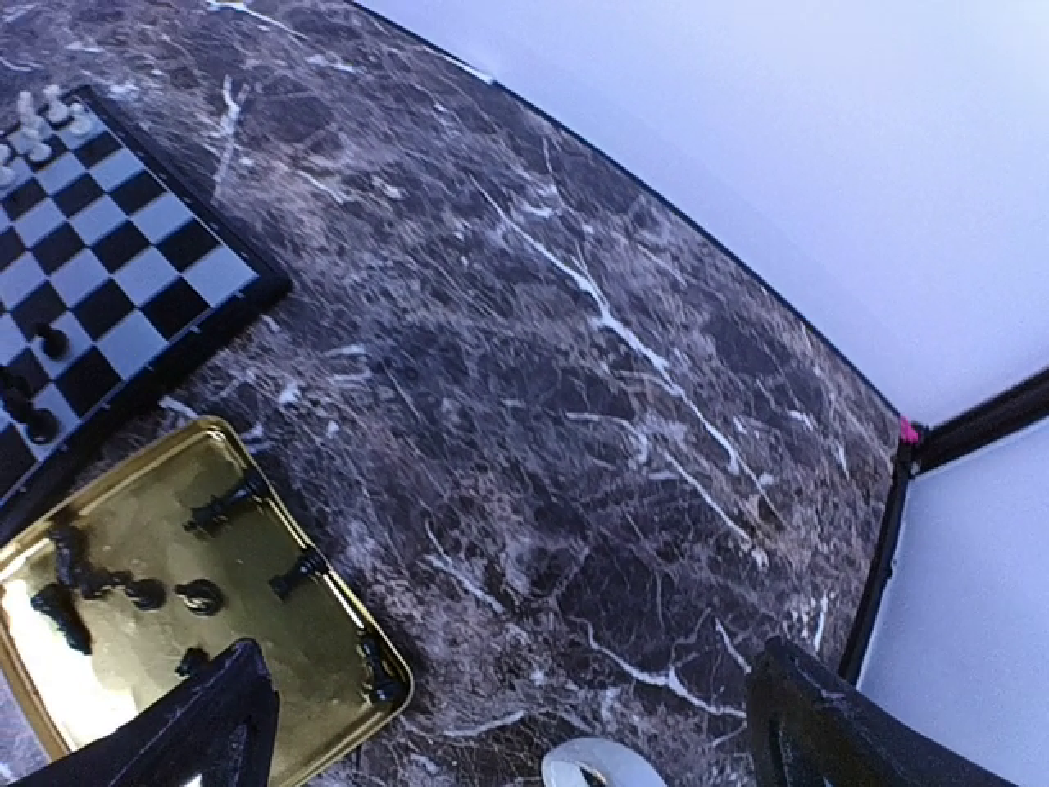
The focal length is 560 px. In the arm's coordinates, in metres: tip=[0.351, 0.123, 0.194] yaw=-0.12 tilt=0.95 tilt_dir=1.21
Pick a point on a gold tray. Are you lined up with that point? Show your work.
Gold tray: pixel (74, 697)
Where the gripper would land, going straight down: (401, 664)
Gap right in the image ≈ -0.161 m
Gap up in the image ≈ -0.041 m
Image right, in the arm's axes = (cos(yaw), sin(yaw)) = (cos(-0.12), sin(-0.12)) = (0.993, -0.120)
Image up, in the arm's axes = (-sin(yaw), cos(yaw)) = (0.120, 0.993)
Move = gap right × image right + gap up × image up = -0.161 × (0.993, -0.120) + (-0.041) × (0.120, 0.993) = (-0.165, -0.021) m
Target = tip + move = (0.351, 0.123) + (-0.165, -0.021) = (0.186, 0.102) m
Distance to move = √((-0.165)² + (-0.021)²) = 0.166 m
Lined up (within 0.02 m)? 0.166 ≥ 0.02, so no
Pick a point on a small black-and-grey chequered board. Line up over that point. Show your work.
Small black-and-grey chequered board: pixel (115, 258)
Where the gripper would land, going straight down: (401, 664)
Gap right in the image ≈ -0.191 m
Gap up in the image ≈ 0.197 m
Image right, in the arm's axes = (cos(yaw), sin(yaw)) = (cos(-0.12), sin(-0.12)) = (0.993, -0.120)
Image up, in the arm's axes = (-sin(yaw), cos(yaw)) = (0.120, 0.993)
Move = gap right × image right + gap up × image up = -0.191 × (0.993, -0.120) + 0.197 × (0.120, 0.993) = (-0.166, 0.219) m
Target = tip + move = (0.351, 0.123) + (-0.166, 0.219) = (0.185, 0.342) m
Distance to move = √((-0.166)² + 0.219²) = 0.275 m
Lined up before the move (within 0.02 m)? 0.275 ≥ 0.02, so no
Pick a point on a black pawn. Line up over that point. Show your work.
Black pawn: pixel (53, 336)
Where the gripper would land, going straight down: (401, 664)
Gap right in the image ≈ -0.211 m
Gap up in the image ≈ 0.140 m
Image right, in the arm's axes = (cos(yaw), sin(yaw)) = (cos(-0.12), sin(-0.12)) = (0.993, -0.120)
Image up, in the arm's axes = (-sin(yaw), cos(yaw)) = (0.120, 0.993)
Move = gap right × image right + gap up × image up = -0.211 × (0.993, -0.120) + 0.140 × (0.120, 0.993) = (-0.193, 0.164) m
Target = tip + move = (0.351, 0.123) + (-0.193, 0.164) = (0.158, 0.287) m
Distance to move = √((-0.193)² + 0.164²) = 0.253 m
Lined up before the move (within 0.02 m)? 0.253 ≥ 0.02, so no
